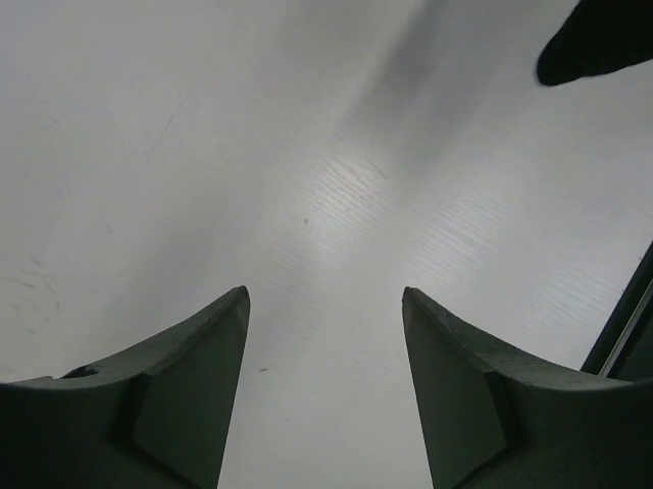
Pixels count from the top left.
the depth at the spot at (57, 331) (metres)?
roughly 0.323 metres

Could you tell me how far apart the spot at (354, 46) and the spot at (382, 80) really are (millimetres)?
roughly 38 millimetres

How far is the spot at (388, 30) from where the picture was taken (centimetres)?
roughly 34.7 centimetres

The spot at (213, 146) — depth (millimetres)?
roughly 332 millimetres

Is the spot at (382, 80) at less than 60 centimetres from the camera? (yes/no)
yes

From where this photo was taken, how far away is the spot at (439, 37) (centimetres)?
roughly 35.3 centimetres

